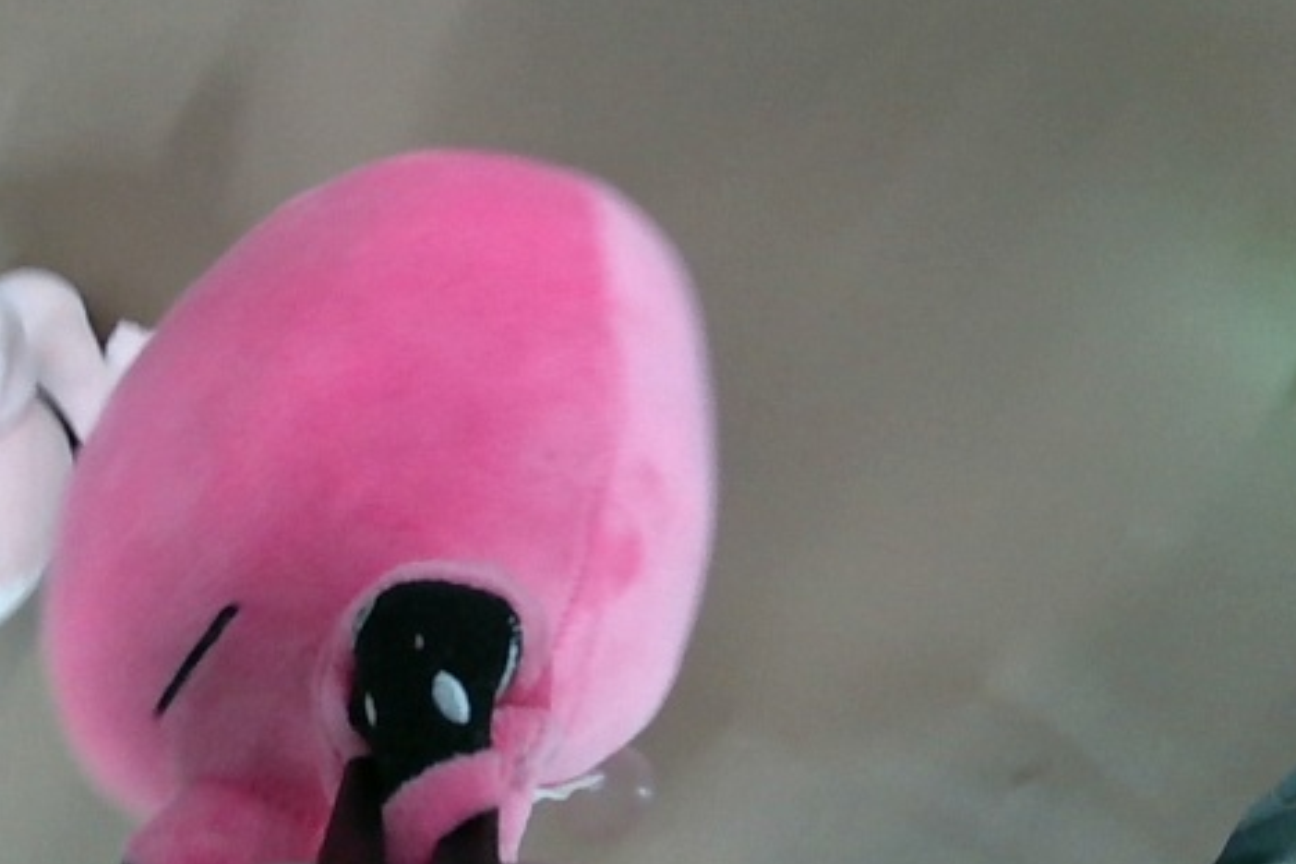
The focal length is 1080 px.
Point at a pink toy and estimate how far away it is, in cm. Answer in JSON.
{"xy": [389, 502], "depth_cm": 16.1}
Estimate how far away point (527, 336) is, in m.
0.167
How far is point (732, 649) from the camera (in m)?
0.588
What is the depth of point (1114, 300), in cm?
52.2
